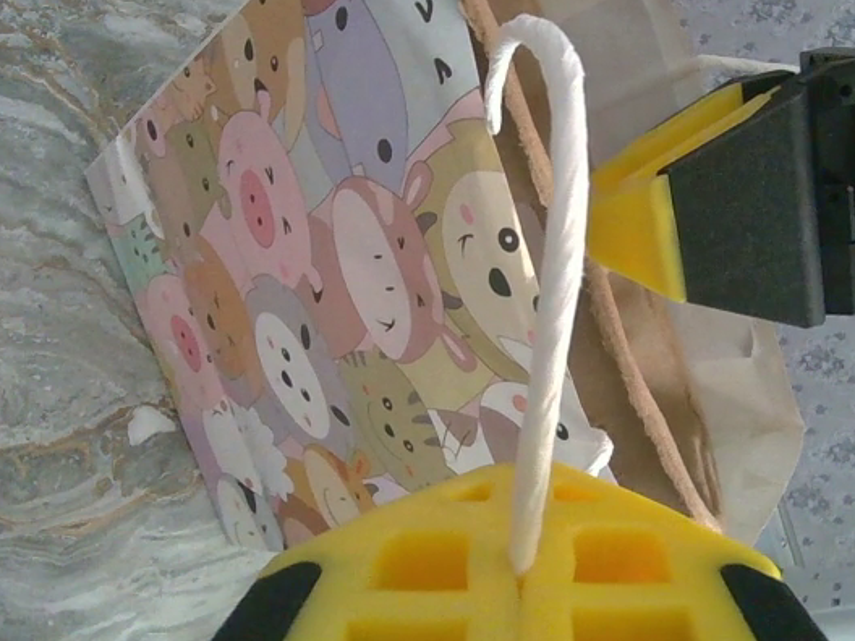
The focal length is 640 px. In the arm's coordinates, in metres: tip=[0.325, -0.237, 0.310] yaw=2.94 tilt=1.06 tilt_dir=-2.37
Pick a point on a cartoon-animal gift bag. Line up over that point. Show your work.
Cartoon-animal gift bag: at (319, 238)
Spot straight below the gripper: (67, 498)
Offset right in the picture: about 0.012 m
Offset up in the picture: about 0.073 m
Picture right, in the arm's axes = (cos(yaw), sin(yaw)) = (cos(2.94), sin(2.94)) = (-0.980, 0.200)
Picture up, in the arm's axes = (-sin(yaw), cos(yaw)) = (-0.200, -0.980)
Move = offset right * picture right + offset up * picture up = 0.012 * (-0.980, 0.200) + 0.073 * (-0.200, -0.980) = (-0.026, -0.069) m
Goal = tip + move = (0.325, -0.237) + (-0.026, -0.069) = (0.299, -0.306) m
Length of the move = sqrt((-0.026)^2 + (-0.069)^2) = 0.074 m
Lined up before moving (within 0.02 m)? 0.074 >= 0.02, so no
